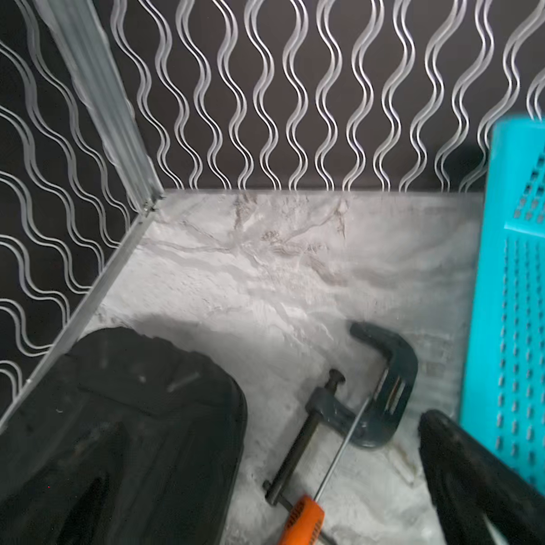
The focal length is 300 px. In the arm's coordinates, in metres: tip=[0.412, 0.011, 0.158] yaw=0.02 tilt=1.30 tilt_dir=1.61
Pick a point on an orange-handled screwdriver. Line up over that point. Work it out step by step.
Orange-handled screwdriver: at (302, 519)
Where the gripper would land: (291, 515)
Error right in the image ≈ 0.007 m
Error up in the image ≈ -0.002 m
Image right, in the arm's axes = (cos(yaw), sin(yaw)) = (cos(0.02), sin(0.02)) = (1.000, 0.020)
Image up, in the arm's axes = (-sin(yaw), cos(yaw)) = (-0.020, 1.000)
Move = error right × image right + error up × image up = 0.007 × (1.000, 0.020) + (-0.002) × (-0.020, 1.000) = (0.007, -0.002) m
Target = tip + move = (0.412, 0.011) + (0.007, -0.002) = (0.419, 0.009) m
Length of the move = √(0.007² + (-0.002)²) = 0.007 m
Lined up already (within 0.02 m)? 0.007 < 0.02, so yes
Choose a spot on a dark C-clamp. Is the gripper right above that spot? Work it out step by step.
Dark C-clamp: at (380, 391)
Where the gripper would land: (291, 515)
Error right in the image ≈ 0.069 m
Error up in the image ≈ 0.070 m
Image right, in the arm's axes = (cos(yaw), sin(yaw)) = (cos(0.02), sin(0.02)) = (1.000, 0.020)
Image up, in the arm's axes = (-sin(yaw), cos(yaw)) = (-0.020, 1.000)
Move = error right × image right + error up × image up = 0.069 × (1.000, 0.020) + 0.070 × (-0.020, 1.000) = (0.068, 0.071) m
Target = tip + move = (0.412, 0.011) + (0.068, 0.071) = (0.480, 0.082) m
Length of the move = √(0.068² + 0.071²) = 0.098 m
Lined up (within 0.02 m)? 0.098 ≥ 0.02, so no
